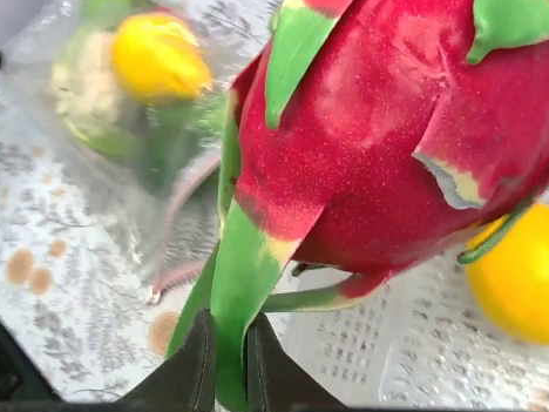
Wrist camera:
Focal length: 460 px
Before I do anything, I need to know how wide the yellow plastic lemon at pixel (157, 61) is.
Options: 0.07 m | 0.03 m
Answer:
0.07 m
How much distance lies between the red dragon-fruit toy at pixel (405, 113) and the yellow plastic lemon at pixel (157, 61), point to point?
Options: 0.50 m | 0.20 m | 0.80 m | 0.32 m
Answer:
0.32 m
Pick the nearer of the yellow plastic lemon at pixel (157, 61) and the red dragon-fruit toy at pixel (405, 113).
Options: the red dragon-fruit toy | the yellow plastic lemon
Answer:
the red dragon-fruit toy
